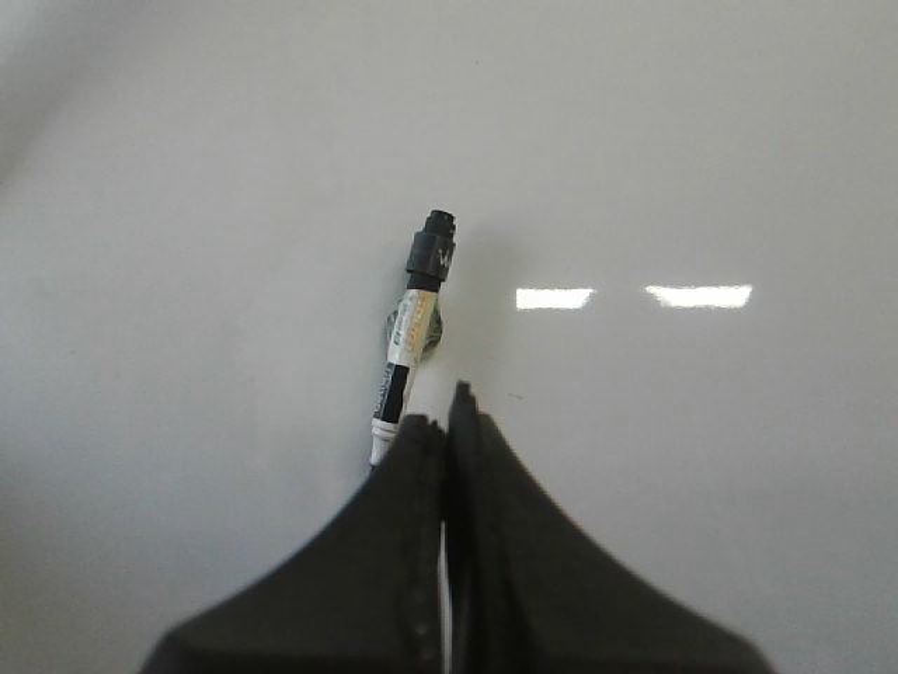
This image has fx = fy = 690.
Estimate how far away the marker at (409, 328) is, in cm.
34.6
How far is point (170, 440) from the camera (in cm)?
36.8
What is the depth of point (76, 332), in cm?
37.7
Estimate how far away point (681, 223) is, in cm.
36.7
